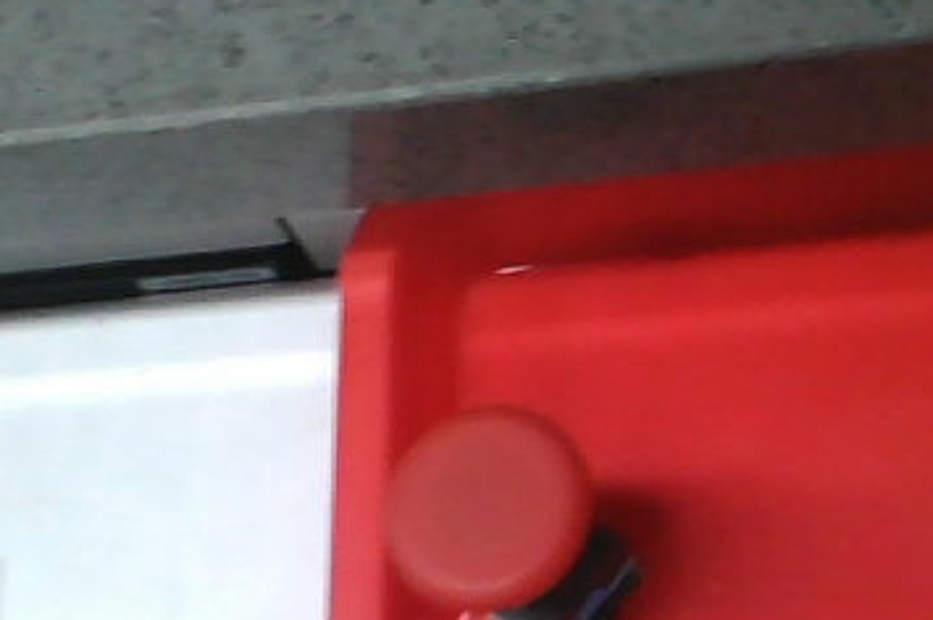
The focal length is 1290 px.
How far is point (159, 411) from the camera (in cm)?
34.7
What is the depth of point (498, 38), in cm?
25.4
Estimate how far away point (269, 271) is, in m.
0.362
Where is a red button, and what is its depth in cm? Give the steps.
Position in the image: (490, 495)
Edges: (387, 508), (592, 508)
Span in the image = 592 − 387 = 205 px
True span ≈ 3.9 cm
Depth = focal length × true span ÷ span in the image = 1290 × 3.9 ÷ 205 = 24.5 cm
